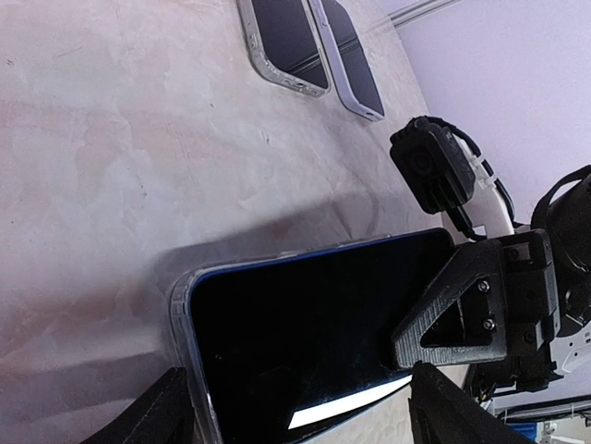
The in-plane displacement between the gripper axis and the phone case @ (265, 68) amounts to 1.8 cm to the left and 9.0 cm up.
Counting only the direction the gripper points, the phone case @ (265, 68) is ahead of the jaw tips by 12.9 cm.
